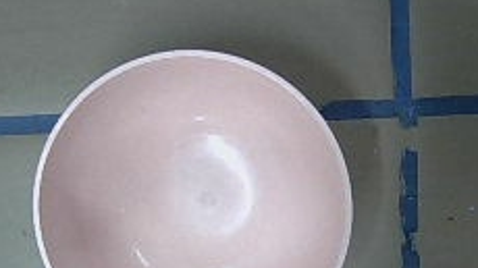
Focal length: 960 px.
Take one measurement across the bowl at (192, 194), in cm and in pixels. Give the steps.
Actual size ≈ 14.9 cm
Opposite edges: (34, 208), (350, 208)
Apparent size = 350 - 34 = 316 px
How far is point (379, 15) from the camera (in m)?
0.50
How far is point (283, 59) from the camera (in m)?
0.51
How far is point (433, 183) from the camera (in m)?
0.52
